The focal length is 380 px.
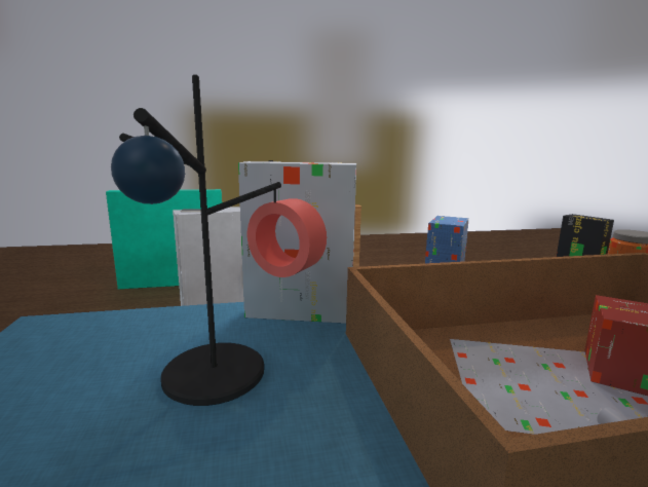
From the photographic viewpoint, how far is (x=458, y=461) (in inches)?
12.07

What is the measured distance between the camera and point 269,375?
0.532m

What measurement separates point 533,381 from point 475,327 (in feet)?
0.539

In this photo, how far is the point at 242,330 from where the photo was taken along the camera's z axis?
662 mm

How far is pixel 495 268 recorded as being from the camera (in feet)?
2.200

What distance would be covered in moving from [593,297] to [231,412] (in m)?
0.693

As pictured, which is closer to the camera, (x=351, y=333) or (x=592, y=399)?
(x=592, y=399)

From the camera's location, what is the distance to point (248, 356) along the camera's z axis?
554 millimetres

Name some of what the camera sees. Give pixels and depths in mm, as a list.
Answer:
- ball [148, 170]: 295 mm
- box [327, 276]: 675 mm

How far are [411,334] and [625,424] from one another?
7.17 inches

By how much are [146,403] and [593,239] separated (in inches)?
33.45

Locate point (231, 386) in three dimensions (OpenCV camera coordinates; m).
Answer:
(-0.118, 0.182, 0.482)

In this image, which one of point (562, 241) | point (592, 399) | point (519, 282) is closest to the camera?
point (592, 399)

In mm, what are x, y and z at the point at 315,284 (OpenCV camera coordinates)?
(-15, 73, 680)

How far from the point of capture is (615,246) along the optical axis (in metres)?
0.798

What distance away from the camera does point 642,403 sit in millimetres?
479

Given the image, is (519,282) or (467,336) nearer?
(467,336)

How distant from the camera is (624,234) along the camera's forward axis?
0.783m
